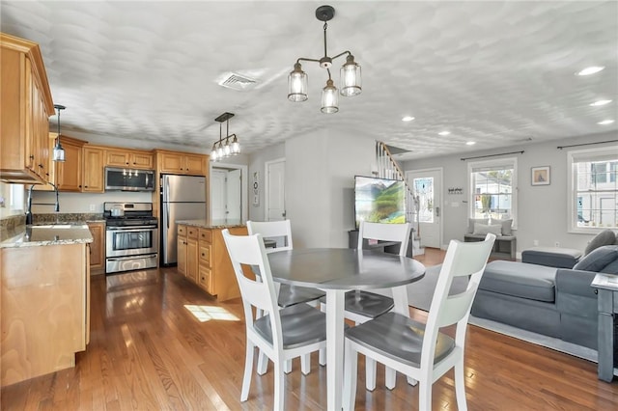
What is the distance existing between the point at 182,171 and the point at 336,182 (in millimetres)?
2896

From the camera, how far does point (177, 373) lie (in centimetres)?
197

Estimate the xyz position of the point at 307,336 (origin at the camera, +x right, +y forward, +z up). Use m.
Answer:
(-0.01, 1.53, -0.67)

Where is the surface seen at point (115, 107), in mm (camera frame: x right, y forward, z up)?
(-2321, 3592, 1175)

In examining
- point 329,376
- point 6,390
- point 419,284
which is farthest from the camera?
point 419,284

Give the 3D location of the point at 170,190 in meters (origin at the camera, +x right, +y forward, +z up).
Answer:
(-2.45, 5.30, 0.26)

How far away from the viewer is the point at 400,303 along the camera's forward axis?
196cm

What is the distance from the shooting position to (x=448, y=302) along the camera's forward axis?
1229 mm

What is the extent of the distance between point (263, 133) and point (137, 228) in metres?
2.59

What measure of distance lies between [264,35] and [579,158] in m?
6.14

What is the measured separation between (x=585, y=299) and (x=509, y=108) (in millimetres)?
2456

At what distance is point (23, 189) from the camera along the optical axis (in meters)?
3.92

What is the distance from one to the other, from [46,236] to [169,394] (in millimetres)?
1610

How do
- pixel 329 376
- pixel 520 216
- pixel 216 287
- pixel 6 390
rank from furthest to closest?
pixel 520 216
pixel 216 287
pixel 6 390
pixel 329 376

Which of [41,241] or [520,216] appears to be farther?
[520,216]

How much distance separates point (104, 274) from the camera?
468 centimetres

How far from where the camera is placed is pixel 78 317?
2.14 m

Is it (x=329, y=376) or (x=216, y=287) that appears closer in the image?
(x=329, y=376)

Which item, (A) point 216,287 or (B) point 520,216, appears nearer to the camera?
(A) point 216,287

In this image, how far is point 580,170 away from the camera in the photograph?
5.39 metres

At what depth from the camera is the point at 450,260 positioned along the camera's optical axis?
1.17 meters

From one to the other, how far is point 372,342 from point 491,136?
16.8 feet

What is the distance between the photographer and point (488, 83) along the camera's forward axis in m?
2.96
